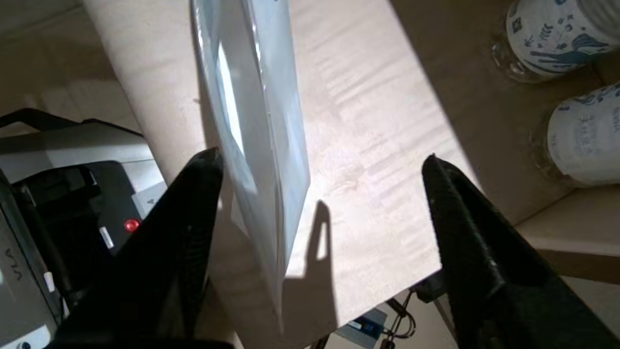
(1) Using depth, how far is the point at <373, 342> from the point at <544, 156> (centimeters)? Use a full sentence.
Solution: The segment joining the point at <373, 342> and the point at <544, 156> has a length of 88.1 cm.
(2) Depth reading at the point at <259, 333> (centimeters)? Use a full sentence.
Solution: The z-distance from the camera to the point at <259, 333> is 25.5 cm.
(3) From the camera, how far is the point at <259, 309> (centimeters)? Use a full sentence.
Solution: From the lens, the point at <259, 309> is about 25.5 cm away.
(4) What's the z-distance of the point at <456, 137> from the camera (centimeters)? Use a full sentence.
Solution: From where the picture was taken, the point at <456, 137> is about 29.8 cm away.
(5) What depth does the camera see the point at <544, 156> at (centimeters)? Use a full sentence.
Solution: The range from the camera to the point at <544, 156> is 29.6 cm.
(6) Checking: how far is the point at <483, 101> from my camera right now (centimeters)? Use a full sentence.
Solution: Looking through the camera, the point at <483, 101> is about 30.7 cm away.
